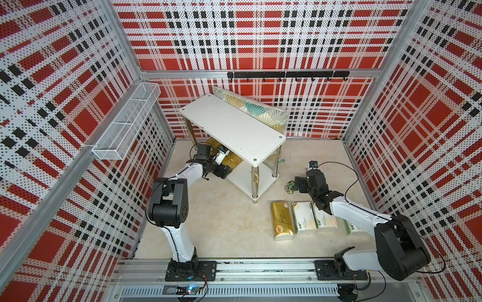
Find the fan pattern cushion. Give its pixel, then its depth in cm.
(277, 120), 81.2 cm
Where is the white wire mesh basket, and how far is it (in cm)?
(112, 146), 69.0 cm
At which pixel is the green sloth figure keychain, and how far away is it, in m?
(289, 187), 0.988 m
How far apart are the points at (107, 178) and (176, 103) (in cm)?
54.3
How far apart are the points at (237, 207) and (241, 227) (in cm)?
10.3
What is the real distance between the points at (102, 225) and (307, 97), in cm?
112.7
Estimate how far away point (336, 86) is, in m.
0.992
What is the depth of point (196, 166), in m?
0.692
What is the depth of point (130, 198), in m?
0.865
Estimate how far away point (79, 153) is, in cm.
59.8
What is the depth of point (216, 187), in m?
1.008
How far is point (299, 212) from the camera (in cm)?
86.6
